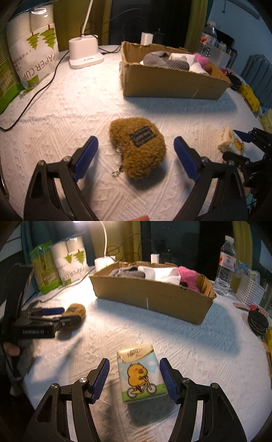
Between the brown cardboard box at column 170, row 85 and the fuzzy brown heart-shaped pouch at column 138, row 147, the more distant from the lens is the brown cardboard box.
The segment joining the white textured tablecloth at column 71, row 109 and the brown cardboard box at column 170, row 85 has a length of 17 centimeters.
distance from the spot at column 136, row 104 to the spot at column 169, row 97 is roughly 7 centimeters
